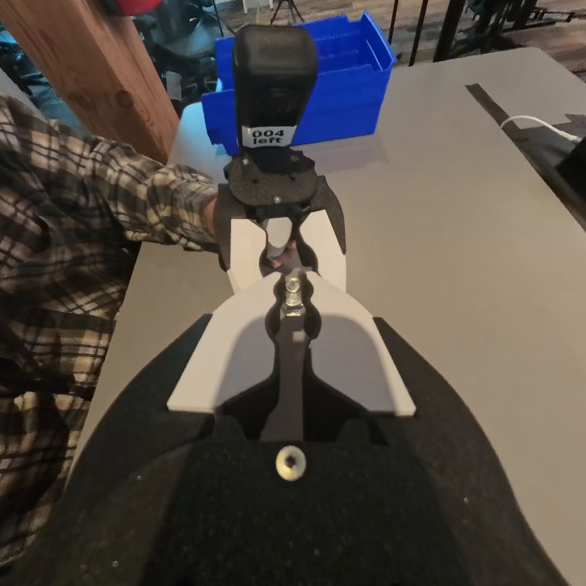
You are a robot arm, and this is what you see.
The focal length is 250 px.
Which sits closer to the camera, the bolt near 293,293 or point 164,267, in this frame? The bolt near 293,293 is closer to the camera.
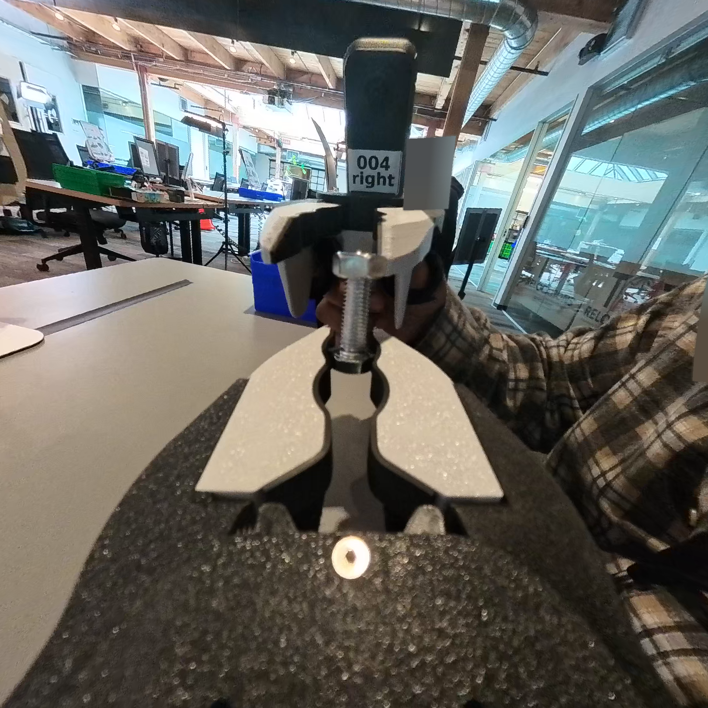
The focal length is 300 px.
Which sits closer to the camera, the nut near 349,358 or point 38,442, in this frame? The nut near 349,358 is closer to the camera.
